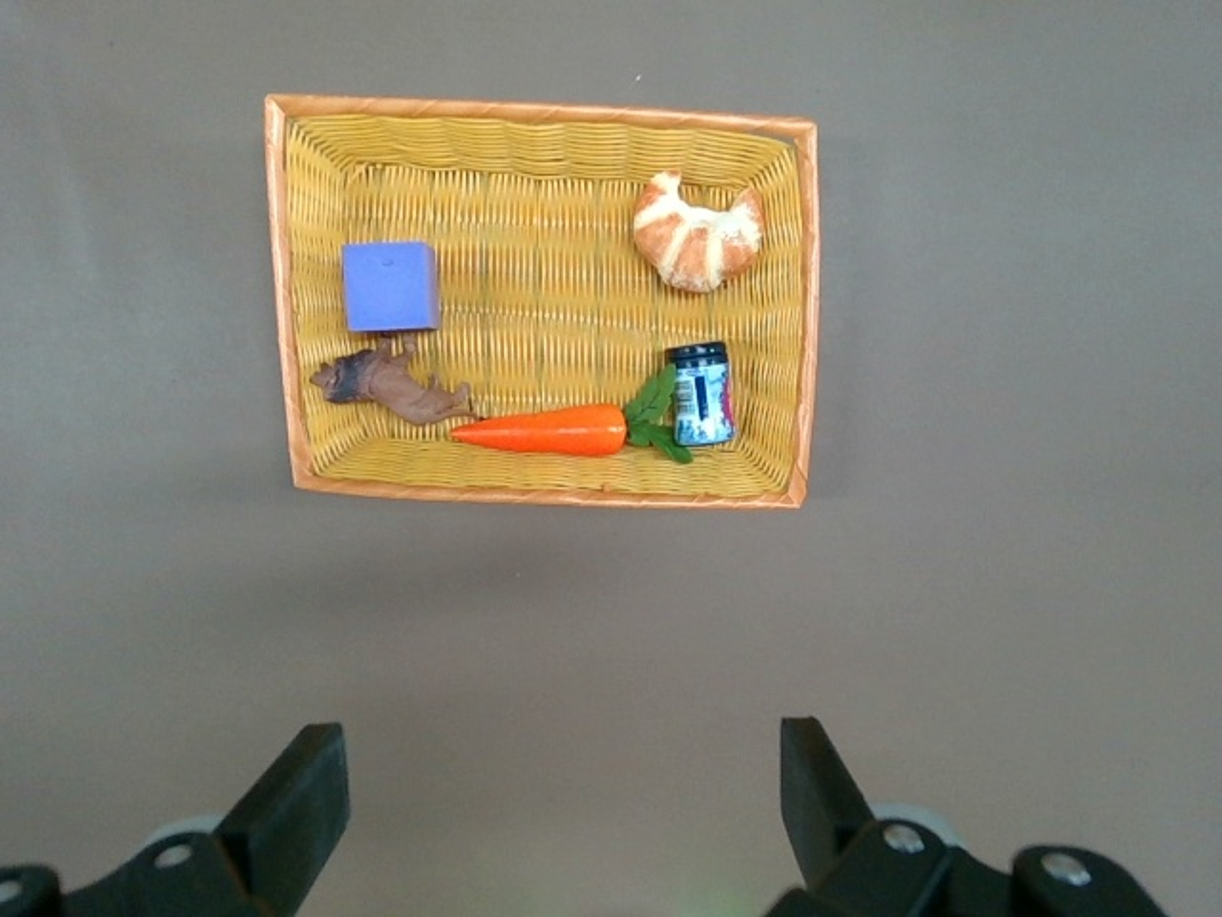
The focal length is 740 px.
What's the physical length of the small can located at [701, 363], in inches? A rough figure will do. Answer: 3 inches
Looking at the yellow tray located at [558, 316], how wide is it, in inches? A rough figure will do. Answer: 16 inches
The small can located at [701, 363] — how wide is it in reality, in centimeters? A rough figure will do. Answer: 4 centimeters
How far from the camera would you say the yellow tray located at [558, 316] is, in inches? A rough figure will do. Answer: 24 inches
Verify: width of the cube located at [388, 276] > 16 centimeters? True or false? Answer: false
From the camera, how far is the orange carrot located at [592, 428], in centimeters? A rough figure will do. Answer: 59 centimeters
